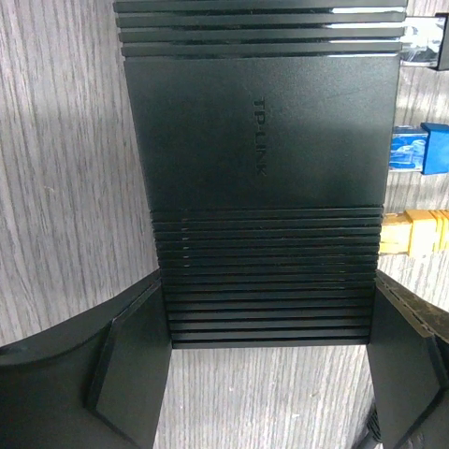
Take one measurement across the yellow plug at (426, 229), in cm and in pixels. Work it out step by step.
Physical span ≈ 1.4 cm
Edges: (426, 211), (428, 254)
Span in pixels = √((428 − 426)² + (254 − 211)²) = 43 px
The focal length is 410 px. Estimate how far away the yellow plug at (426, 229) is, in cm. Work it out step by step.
Depth = focal length × physical span / span in pixels = 410 × 1.4 / 43 = 13.3 cm
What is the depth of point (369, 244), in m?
0.113
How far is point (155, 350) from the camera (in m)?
0.117
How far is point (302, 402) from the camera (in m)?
0.189
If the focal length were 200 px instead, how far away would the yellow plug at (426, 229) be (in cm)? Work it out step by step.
Depth = focal length × physical span / span in pixels = 200 × 1.4 / 43 = 6.5 cm
